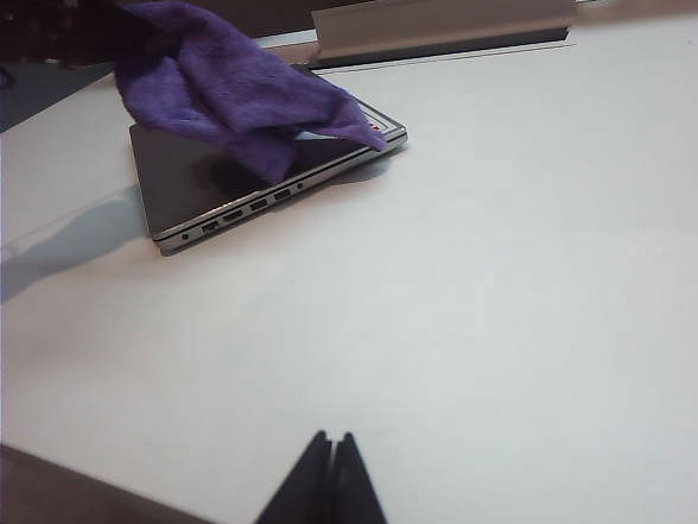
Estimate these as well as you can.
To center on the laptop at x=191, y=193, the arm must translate left.
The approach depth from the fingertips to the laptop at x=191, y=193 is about 35 centimeters.
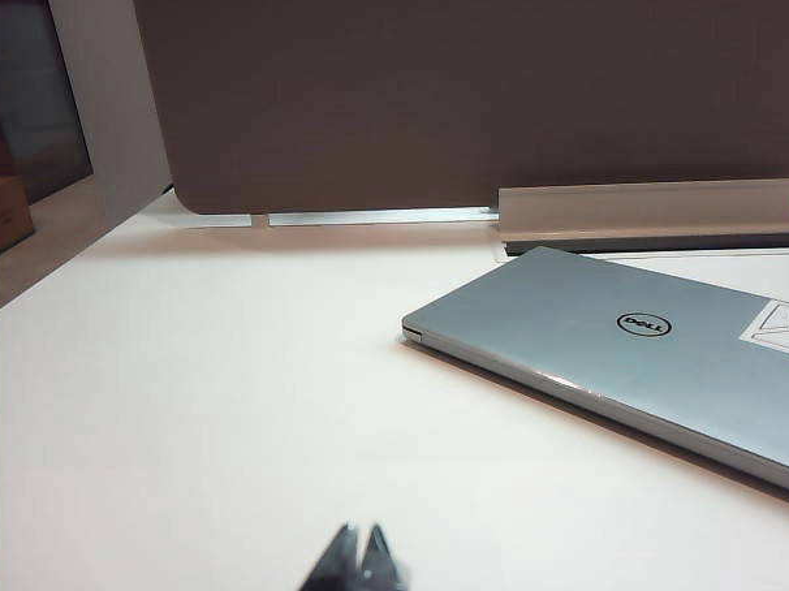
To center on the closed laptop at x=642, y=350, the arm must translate right.
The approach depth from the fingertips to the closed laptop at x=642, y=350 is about 30 centimeters.
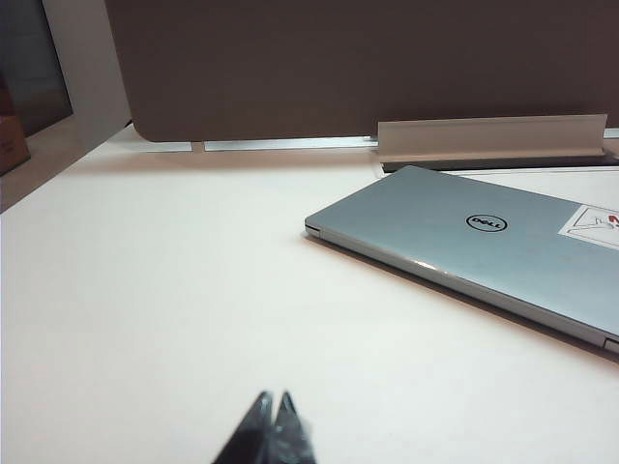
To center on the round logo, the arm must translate right.
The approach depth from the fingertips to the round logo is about 35 centimeters.
